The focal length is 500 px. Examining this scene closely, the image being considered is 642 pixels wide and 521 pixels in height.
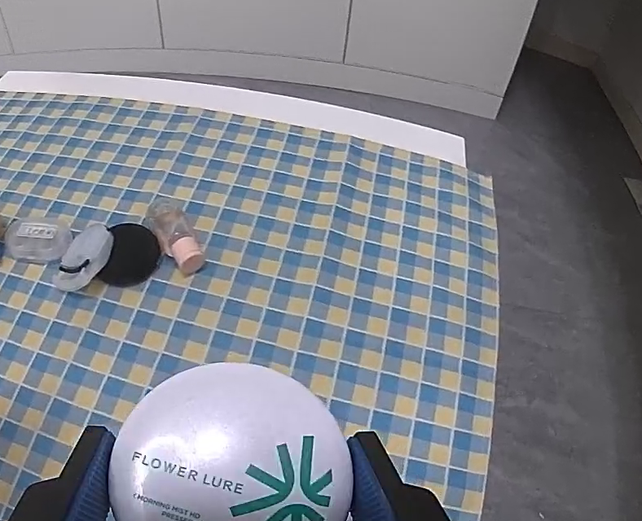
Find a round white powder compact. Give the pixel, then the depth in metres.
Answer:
(227,477), 0.097 metres

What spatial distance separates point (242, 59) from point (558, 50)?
122.6 centimetres

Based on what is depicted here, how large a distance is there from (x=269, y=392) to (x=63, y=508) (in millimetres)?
53

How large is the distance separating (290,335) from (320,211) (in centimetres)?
11.8

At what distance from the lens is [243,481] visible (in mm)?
97

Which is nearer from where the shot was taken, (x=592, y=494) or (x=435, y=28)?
(x=592, y=494)

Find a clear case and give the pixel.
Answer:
[38, 239]

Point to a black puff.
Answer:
(129,252)

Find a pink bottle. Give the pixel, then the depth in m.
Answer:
[176,237], 0.358 m

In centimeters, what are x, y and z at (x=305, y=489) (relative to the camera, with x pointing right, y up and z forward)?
(-0.2, -4.8, 9.9)

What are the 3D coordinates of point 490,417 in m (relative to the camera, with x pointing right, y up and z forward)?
(0.124, -0.106, 0.329)

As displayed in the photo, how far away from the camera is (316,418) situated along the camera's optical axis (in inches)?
4.33

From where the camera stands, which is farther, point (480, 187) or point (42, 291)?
point (480, 187)

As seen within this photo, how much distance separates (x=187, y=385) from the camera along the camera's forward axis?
0.109 meters

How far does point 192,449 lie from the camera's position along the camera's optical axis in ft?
0.325

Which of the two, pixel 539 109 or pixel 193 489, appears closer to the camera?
pixel 193 489

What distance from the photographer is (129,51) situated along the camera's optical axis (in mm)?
1217

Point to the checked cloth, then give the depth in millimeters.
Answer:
[305, 252], 389 millimeters

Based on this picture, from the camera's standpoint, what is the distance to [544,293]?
989 millimetres

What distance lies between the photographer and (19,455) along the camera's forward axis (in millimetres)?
264

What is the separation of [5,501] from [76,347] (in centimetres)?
12.1

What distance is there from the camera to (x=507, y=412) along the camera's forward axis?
0.823 m
